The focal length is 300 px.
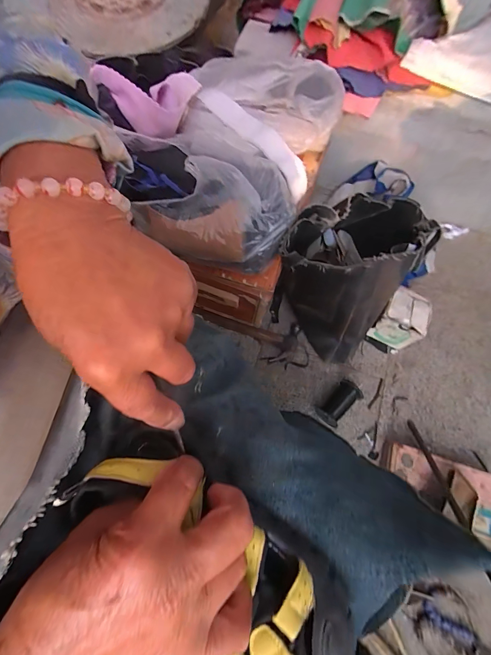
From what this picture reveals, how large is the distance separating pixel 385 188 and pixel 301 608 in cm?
81.9

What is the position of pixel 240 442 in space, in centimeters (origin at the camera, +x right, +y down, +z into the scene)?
(-0.4, 8.9, 23.2)

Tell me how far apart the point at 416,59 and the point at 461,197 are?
33.6cm

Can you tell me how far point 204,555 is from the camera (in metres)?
0.147

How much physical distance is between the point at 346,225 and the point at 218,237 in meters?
0.411

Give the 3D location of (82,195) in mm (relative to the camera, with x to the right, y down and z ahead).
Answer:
(-84, -67, 153)

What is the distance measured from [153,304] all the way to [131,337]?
20 mm

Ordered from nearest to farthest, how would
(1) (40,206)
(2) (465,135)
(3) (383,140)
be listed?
(1) (40,206) < (2) (465,135) < (3) (383,140)

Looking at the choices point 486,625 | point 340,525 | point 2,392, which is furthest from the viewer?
point 486,625

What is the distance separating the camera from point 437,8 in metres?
0.681

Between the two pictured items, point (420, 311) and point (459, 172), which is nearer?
point (420, 311)

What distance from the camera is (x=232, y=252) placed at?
47.8 centimetres

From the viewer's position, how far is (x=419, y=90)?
2.051 feet

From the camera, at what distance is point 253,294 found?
0.563 m

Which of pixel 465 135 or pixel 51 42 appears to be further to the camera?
pixel 465 135

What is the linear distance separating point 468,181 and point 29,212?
3.028 feet

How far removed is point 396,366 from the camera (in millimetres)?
702

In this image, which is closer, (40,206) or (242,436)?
(40,206)

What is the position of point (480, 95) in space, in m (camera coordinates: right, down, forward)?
(0.465, -0.458, 0.592)

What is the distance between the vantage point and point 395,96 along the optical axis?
2.089ft

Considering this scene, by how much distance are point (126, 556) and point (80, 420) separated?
0.093 meters

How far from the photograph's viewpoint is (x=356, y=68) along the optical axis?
620 millimetres

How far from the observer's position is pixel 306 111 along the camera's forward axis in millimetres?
566
